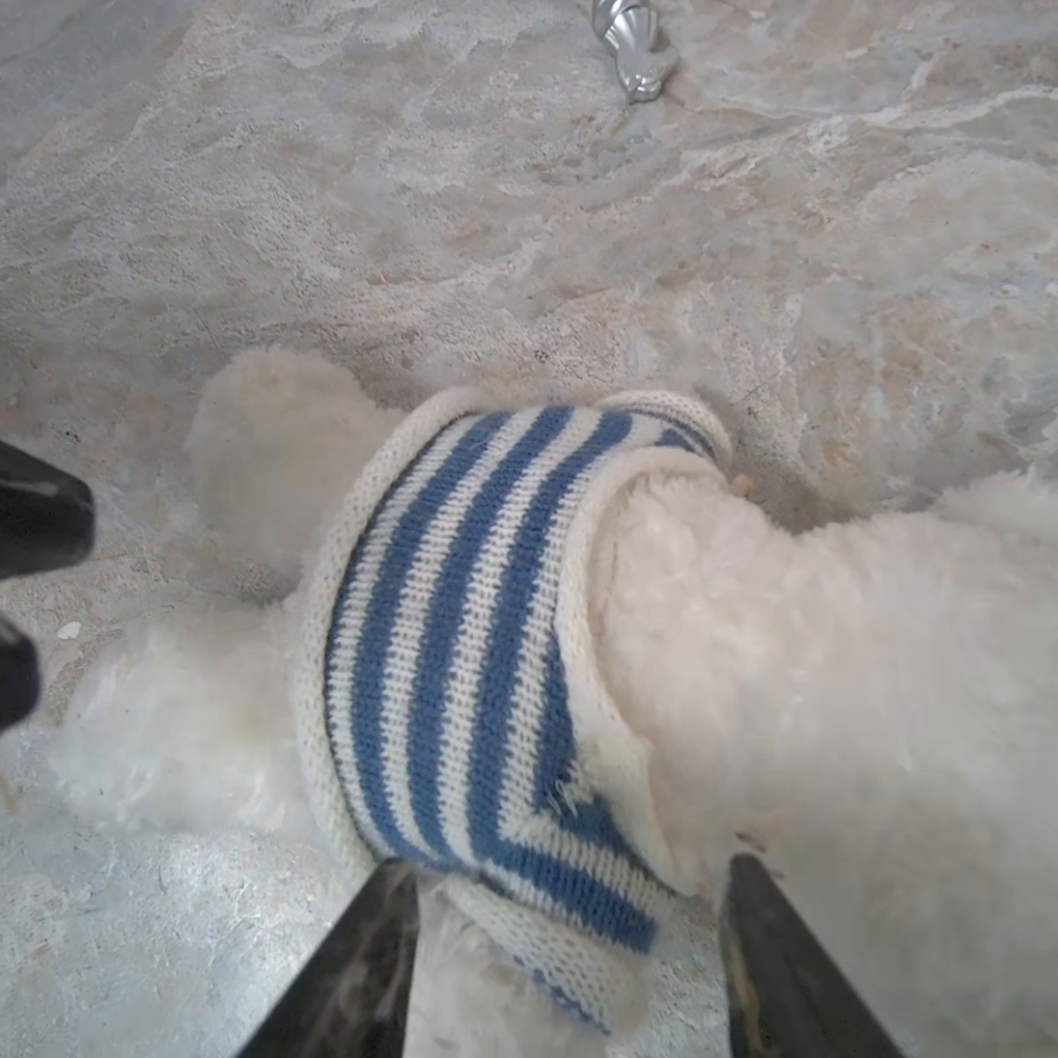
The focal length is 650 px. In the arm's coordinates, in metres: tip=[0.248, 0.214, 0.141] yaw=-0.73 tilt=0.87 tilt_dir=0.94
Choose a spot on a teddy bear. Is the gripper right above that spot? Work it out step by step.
Teddy bear: at (915, 702)
Spot straight below the gripper: (570, 874)
Gap right in the image ≈ 0.070 m
Gap up in the image ≈ 0.029 m
Image right, in the arm's axes = (cos(yaw), sin(yaw)) = (cos(-0.73), sin(-0.73)) = (0.745, -0.667)
Image up, in the arm's axes = (-sin(yaw), cos(yaw)) = (0.667, 0.745)
Move = gap right × image right + gap up × image up = 0.070 × (0.745, -0.667) + 0.029 × (0.667, 0.745) = (0.071, -0.025) m
Target = tip + move = (0.248, 0.214) + (0.071, -0.025) = (0.319, 0.189) m
Distance to move = √(0.071² + (-0.025)²) = 0.075 m
Lined up (within 0.02 m)? 0.075 ≥ 0.02, so no
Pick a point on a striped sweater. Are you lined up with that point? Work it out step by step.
Striped sweater: at (463, 622)
Spot straight below the gripper: (570, 874)
Gap right in the image ≈ -0.021 m
Gap up in the image ≈ 0.047 m
Image right, in the arm's axes = (cos(yaw), sin(yaw)) = (cos(-0.73), sin(-0.73)) = (0.745, -0.667)
Image up, in the arm's axes = (-sin(yaw), cos(yaw)) = (0.667, 0.745)
Move = gap right × image right + gap up × image up = -0.021 × (0.745, -0.667) + 0.047 × (0.667, 0.745) = (0.016, 0.049) m
Target = tip + move = (0.248, 0.214) + (0.016, 0.049) = (0.264, 0.263) m
Distance to move = √(0.016² + 0.049²) = 0.052 m
Lined up (within 0.02 m)? 0.052 ≥ 0.02, so no
